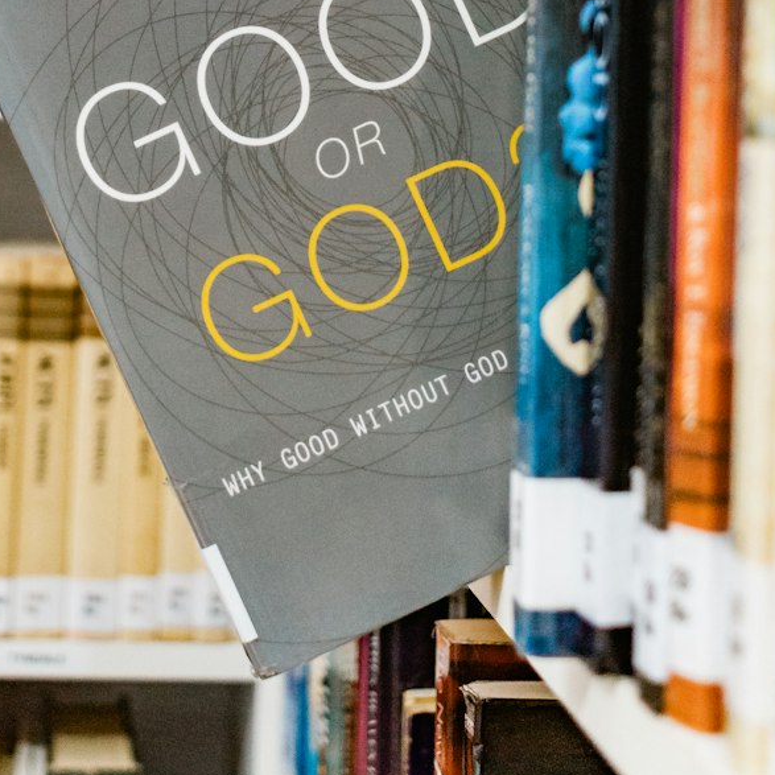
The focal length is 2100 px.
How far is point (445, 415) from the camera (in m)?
0.715
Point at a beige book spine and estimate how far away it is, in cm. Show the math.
Location: (46, 446)
Edges: (40, 637), (54, 251)
Size in pixels = √((54 - 40)² + (637 - 251)²) = 386 px
Real size ≈ 21.0 cm
Depth = focal length · real size / size in pixels = 2100 · 21.0 / 386 = 114.2 cm
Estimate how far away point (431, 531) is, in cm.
71.2
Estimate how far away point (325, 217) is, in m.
0.721
